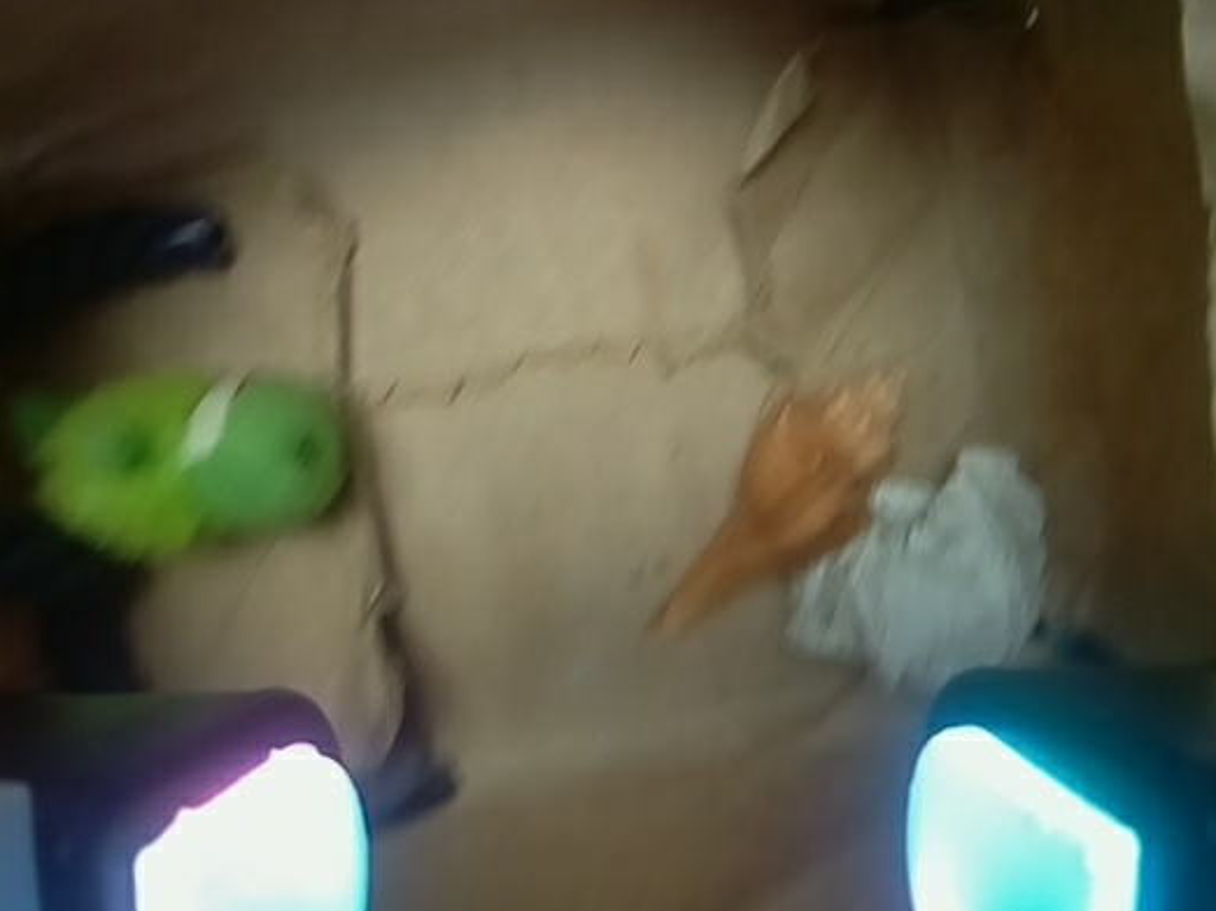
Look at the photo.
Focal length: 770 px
Q1. To pick up the green plush, how wide is it across? Tell me briefly.
A1. It measures about 3.7 cm.

Q2. what length is the green plush
Tell me briefly.
A2. That's around 6.5 cm.

Q3. Camera-to-green plush range? Tell me briefly.
A3. 15.5 cm.

